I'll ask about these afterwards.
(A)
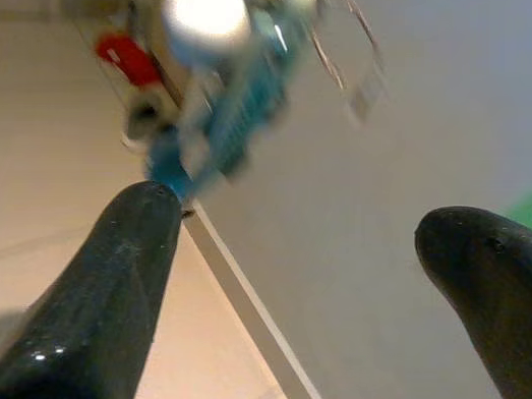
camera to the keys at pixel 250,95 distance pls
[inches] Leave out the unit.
4.2

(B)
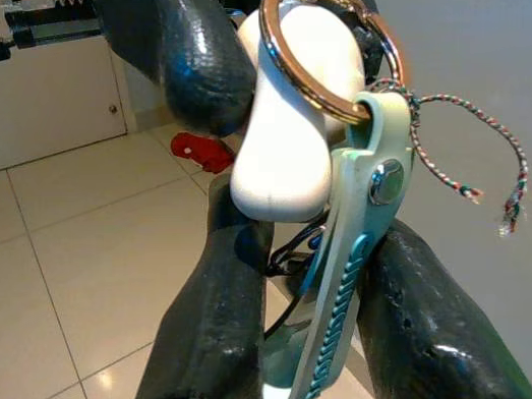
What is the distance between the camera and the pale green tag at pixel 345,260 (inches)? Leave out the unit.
2.9

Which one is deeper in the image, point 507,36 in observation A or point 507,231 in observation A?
point 507,36 in observation A

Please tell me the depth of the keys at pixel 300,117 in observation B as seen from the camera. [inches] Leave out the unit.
2.6

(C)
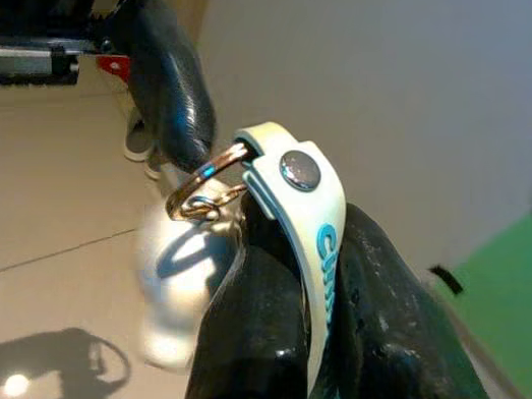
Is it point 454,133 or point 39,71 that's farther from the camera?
point 454,133

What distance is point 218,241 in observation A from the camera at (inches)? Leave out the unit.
40.0

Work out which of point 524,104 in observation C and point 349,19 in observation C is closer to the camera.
point 524,104 in observation C

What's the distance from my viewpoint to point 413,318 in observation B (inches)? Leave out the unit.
2.5

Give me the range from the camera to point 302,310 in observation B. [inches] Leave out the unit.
3.1

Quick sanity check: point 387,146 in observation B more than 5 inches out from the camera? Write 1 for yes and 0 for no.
0

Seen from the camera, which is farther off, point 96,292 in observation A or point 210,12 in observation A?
point 210,12 in observation A

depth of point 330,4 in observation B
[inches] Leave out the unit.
3.3

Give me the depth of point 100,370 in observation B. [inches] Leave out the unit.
35.7

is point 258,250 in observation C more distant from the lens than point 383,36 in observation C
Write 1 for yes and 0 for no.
0

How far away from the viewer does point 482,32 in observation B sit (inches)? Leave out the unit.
17.9

